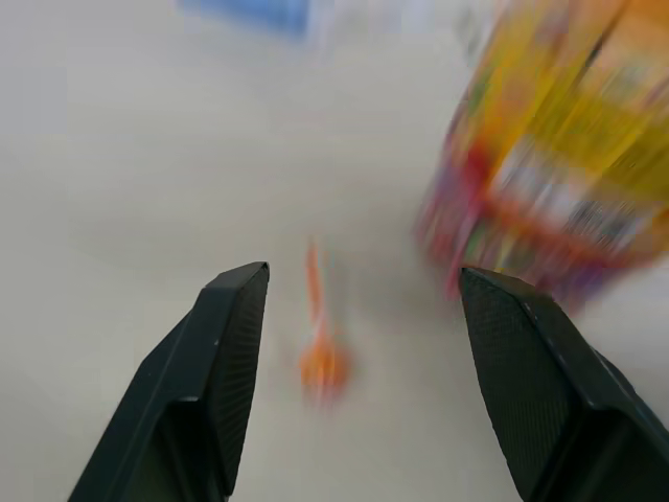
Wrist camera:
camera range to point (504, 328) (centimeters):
7.8
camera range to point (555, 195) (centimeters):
15.0
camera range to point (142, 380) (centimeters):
6.2
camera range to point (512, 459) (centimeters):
7.3
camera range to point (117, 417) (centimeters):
5.9
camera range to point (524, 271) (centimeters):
18.0
